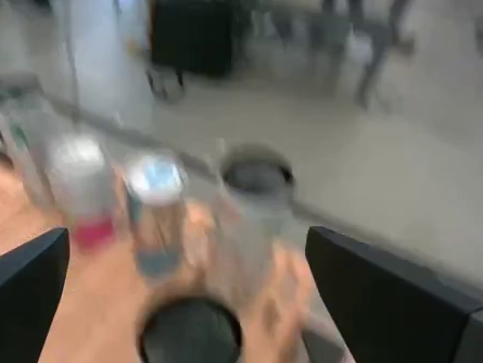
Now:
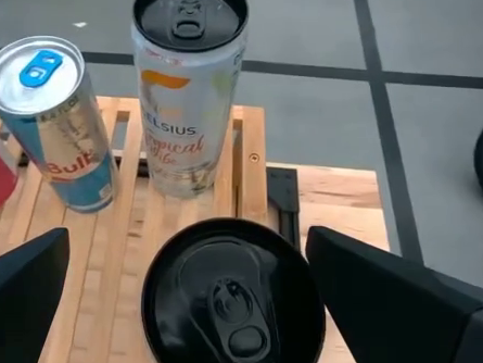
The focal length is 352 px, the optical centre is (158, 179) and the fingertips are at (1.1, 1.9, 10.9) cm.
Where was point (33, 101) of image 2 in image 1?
[146, 193]
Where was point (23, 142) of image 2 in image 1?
[130, 215]
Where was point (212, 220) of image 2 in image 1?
[205, 295]
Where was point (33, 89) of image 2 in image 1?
[149, 185]
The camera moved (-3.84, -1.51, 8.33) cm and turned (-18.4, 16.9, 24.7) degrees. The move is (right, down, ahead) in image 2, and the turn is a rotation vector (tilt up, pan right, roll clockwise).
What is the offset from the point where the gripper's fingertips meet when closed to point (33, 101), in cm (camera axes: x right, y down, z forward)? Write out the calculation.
Same point in image 1: (146, 193)
Lens distortion: small, but the point shifts too little to triangulate reliably
Depth: about 17.1 cm
Right of the camera = (x - centre x) * depth / focal length = (33 - 158) * 17.1 / 352 = -6.1 cm
Down from the camera = (y - centre y) * depth / focal length = (101 - 179) * 17.1 / 352 = -3.8 cm
Offset = (right, down, depth) - fingertips = (-6.1, -3.8, 17.1) - (1.1, 1.9, 10.9) = (-7.2, -5.7, 6.2) cm
If I closed now, would that point be between the fingertips? no
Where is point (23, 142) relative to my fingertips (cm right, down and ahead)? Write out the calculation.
Same point in image 1: (130, 215)
Lens distortion: small
With the camera's turn undone = (130, 215) rotated by (18.4, -16.9, -24.7) degrees = (15, 135)
Disparity in x = 15 - 23 = -8 px, too small to triangulate
Depth: about 19.2 cm
Right of the camera = (x - centre x) * depth / focal length = (23 - 158) * 19.2 / 352 = -7.4 cm
Down from the camera = (y - centre y) * depth / focal length = (142 - 179) * 19.2 / 352 = -2.0 cm
Offset = (right, down, depth) - fingertips = (-7.4, -2.0, 19.2) - (1.1, 1.9, 10.9) = (-8.5, -3.9, 8.3) cm
If I closed now, would that point be between the fingertips? no
